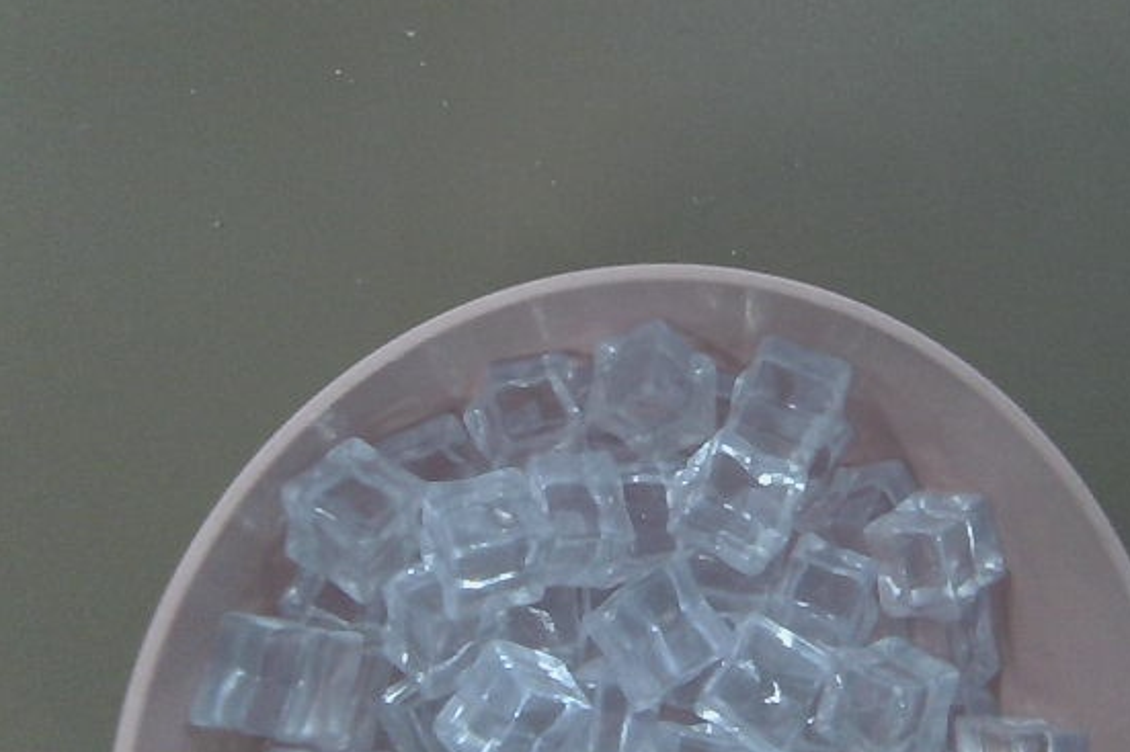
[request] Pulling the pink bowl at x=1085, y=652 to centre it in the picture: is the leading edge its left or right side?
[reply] left
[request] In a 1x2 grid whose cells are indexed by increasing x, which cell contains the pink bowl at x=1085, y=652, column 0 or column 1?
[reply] column 1
